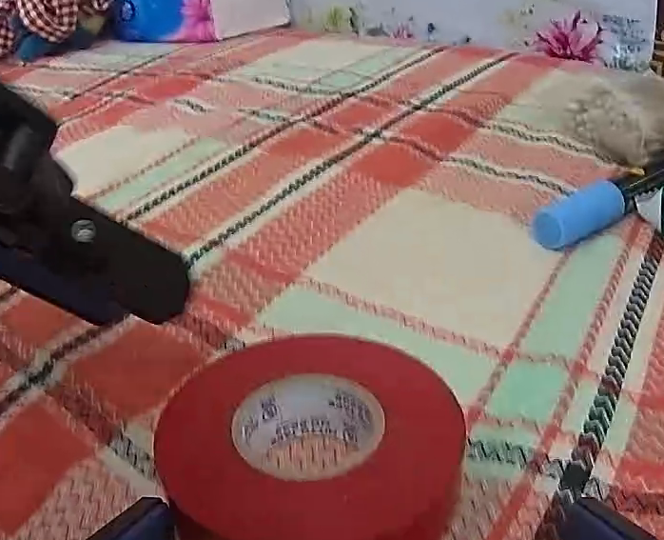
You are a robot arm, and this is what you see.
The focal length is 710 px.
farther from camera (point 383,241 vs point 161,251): Point 383,241
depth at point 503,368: 20 cm
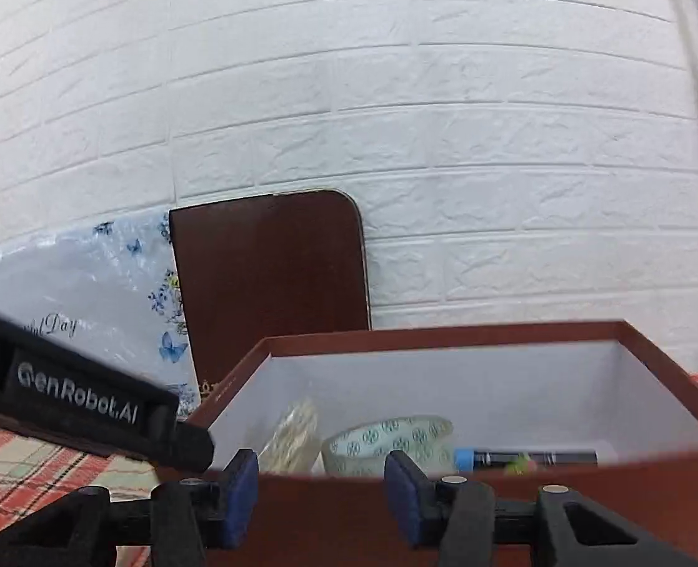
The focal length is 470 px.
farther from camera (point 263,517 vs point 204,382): Point 204,382
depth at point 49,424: 9 cm
